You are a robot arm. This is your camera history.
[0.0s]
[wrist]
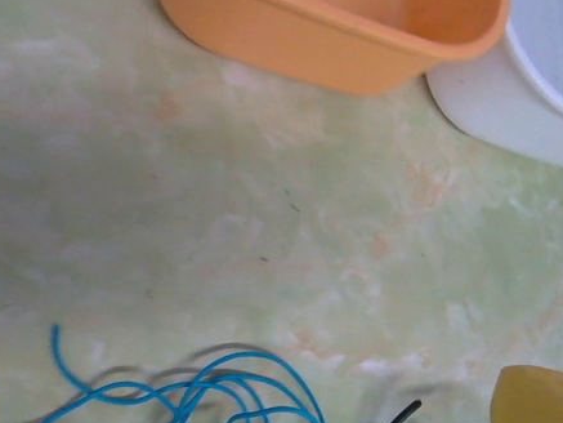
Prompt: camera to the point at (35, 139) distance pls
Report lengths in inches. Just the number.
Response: 7.4

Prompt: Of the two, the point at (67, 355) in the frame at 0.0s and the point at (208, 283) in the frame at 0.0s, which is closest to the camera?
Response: point at (67, 355) in the frame at 0.0s

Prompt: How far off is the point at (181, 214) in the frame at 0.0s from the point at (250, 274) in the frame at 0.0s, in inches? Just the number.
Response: 1.5

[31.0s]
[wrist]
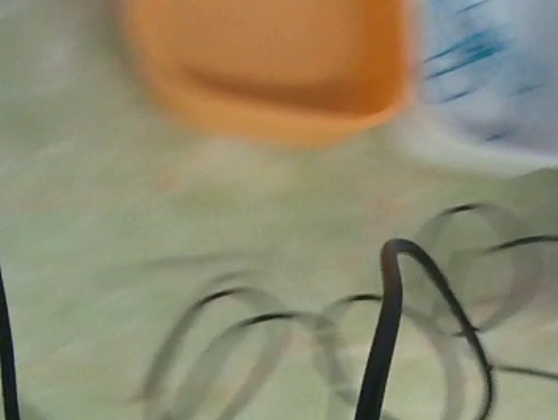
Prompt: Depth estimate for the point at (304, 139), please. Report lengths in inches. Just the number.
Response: 14.9

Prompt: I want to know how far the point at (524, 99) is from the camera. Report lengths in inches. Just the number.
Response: 19.1

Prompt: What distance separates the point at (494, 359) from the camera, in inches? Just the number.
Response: 16.3

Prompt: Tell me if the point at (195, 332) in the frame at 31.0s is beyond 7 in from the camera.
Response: yes

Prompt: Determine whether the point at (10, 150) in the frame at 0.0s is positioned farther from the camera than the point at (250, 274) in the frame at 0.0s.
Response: no

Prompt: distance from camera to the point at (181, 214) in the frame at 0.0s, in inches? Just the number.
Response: 8.3

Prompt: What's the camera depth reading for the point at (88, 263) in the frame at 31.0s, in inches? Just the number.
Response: 13.6

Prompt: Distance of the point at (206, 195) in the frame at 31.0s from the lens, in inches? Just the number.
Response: 14.9

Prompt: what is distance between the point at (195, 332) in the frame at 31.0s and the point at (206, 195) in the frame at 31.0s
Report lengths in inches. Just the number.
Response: 3.2

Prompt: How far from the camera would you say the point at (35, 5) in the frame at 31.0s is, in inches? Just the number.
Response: 14.8

